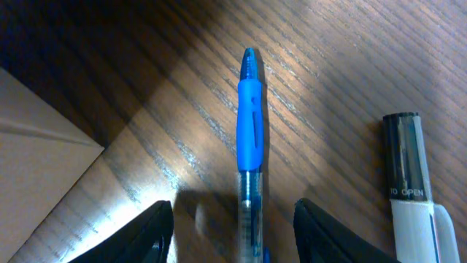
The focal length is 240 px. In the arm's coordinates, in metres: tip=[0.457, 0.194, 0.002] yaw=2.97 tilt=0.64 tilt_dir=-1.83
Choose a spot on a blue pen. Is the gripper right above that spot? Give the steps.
Blue pen: at (250, 136)
Where the gripper would land: (229, 213)
Offset right in the image ≈ 0.007 m
Offset up in the image ≈ 0.034 m
Image right, in the arm's axes = (cos(yaw), sin(yaw)) = (cos(2.97), sin(2.97)) = (-0.985, 0.171)
Image up, in the arm's axes = (-sin(yaw), cos(yaw)) = (-0.171, -0.985)
Move = offset right × image right + offset up × image up = 0.007 × (-0.985, 0.171) + 0.034 × (-0.171, -0.985) = (-0.013, -0.032) m
New position = tip + move = (0.457, 0.194) + (-0.013, -0.032) = (0.444, 0.162) m
Distance to move = √((-0.013)² + (-0.032)²) = 0.035 m
Lined up (within 0.02 m)? 0.035 ≥ 0.02, so no
